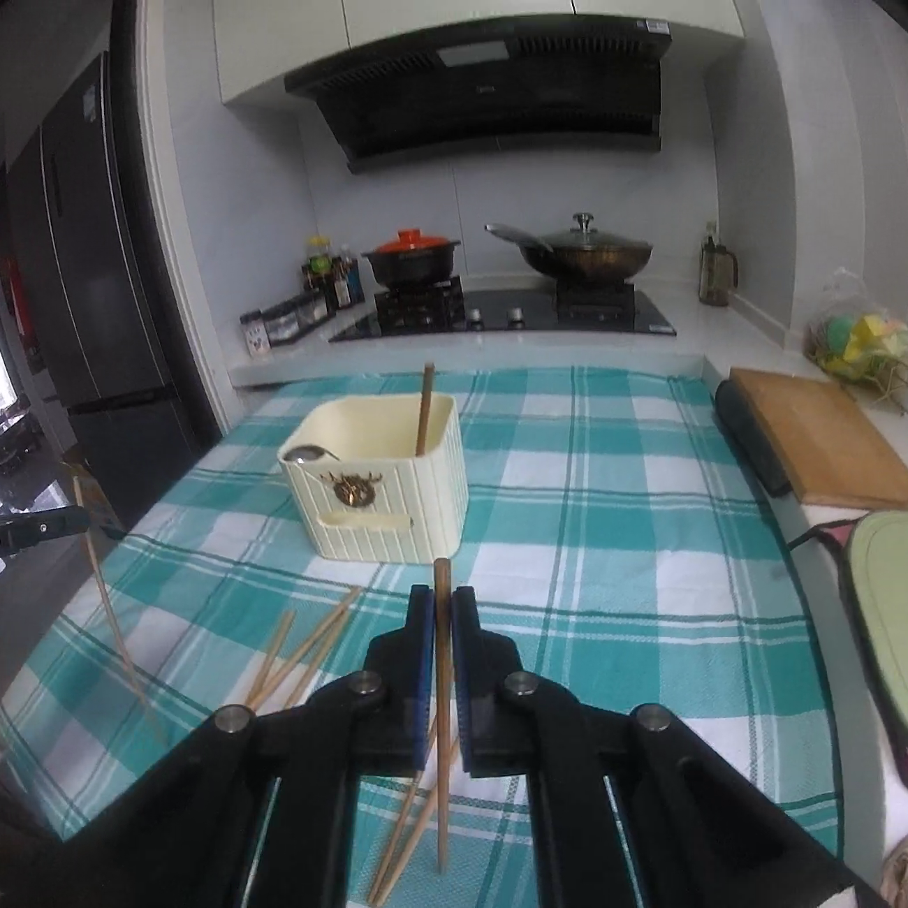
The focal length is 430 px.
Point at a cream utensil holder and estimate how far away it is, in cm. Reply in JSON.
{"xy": [383, 502], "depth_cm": 37.3}
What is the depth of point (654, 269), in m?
1.019
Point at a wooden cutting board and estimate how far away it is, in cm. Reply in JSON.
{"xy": [805, 433], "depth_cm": 35.9}
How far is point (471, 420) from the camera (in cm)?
63.2
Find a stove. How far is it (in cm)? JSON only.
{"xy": [441, 307], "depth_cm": 95.3}
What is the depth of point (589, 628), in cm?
32.5
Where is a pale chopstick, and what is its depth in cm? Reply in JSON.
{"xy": [290, 616], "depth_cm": 37.7}
